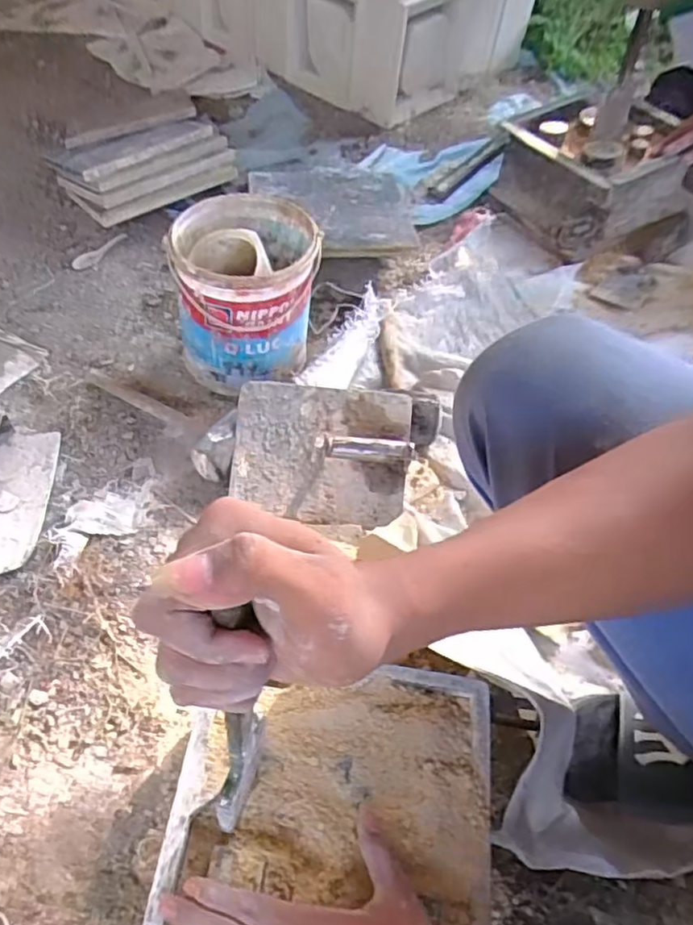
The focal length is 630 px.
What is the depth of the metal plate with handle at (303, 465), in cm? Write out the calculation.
Endpoints: (231, 459), (410, 459)
Real size ≈ 20.9 cm
Apparent size = 410 − 231 = 179 px
Depth = focal length × real size / apparent size = 630 × 20.9 / 179 = 73.6 cm
